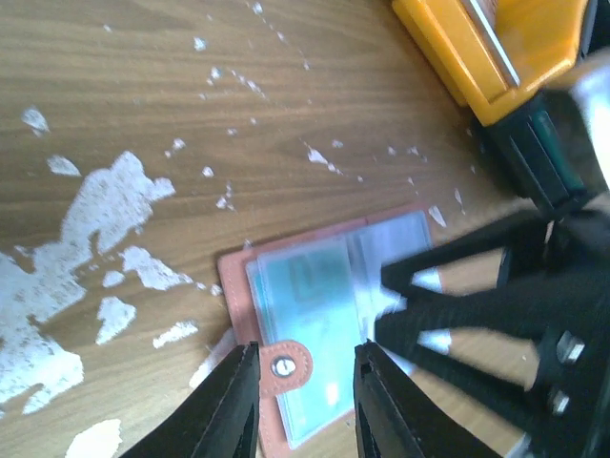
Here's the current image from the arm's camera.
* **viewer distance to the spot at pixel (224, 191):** 0.182 m.
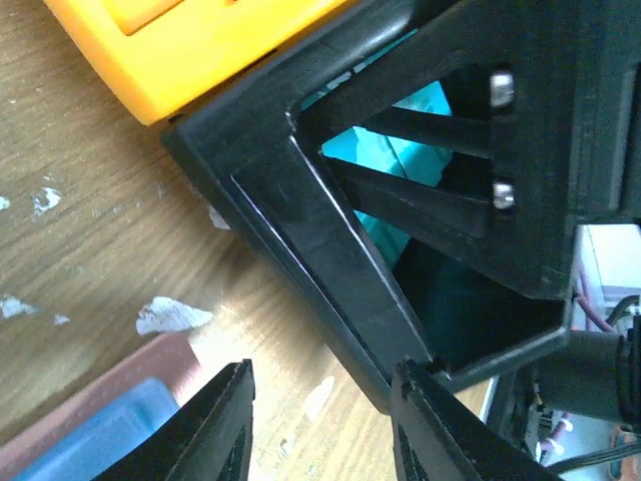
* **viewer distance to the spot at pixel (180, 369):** 0.114 m.
